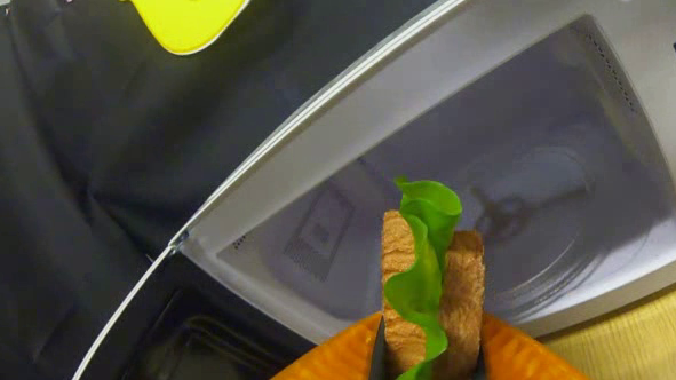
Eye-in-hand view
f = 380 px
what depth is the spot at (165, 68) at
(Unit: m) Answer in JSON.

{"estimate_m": 0.573}

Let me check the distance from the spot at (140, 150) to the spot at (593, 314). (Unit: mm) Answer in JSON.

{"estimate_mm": 792}

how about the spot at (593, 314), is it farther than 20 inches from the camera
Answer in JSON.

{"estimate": false}

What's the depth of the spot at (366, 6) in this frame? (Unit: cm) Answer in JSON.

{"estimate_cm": 42.2}

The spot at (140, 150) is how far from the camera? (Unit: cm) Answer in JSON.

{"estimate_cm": 68.8}

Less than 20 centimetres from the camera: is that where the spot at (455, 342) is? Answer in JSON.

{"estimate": true}

